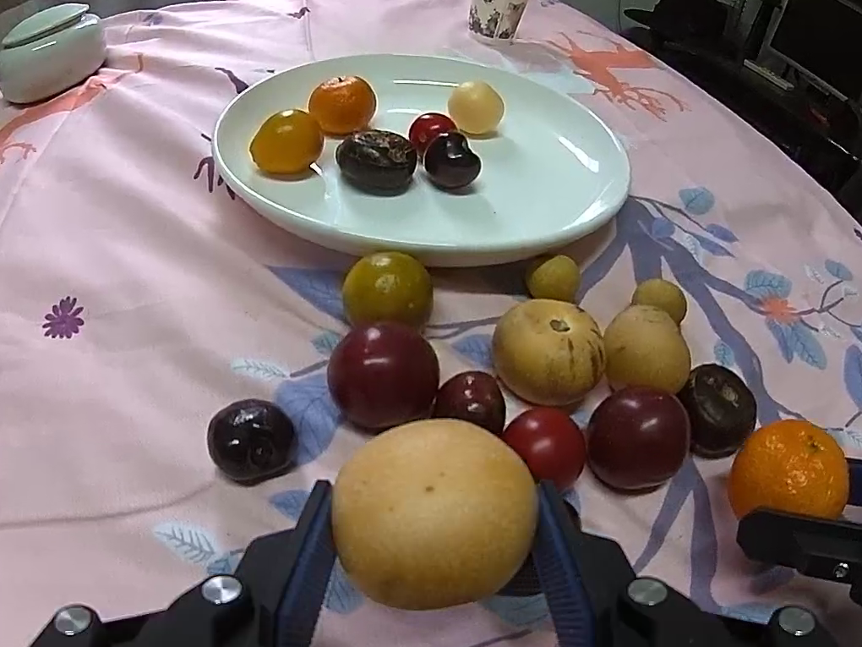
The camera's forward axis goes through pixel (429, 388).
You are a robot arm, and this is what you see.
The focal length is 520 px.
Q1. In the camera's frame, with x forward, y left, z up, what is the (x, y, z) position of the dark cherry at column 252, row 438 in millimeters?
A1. (167, 61, -27)

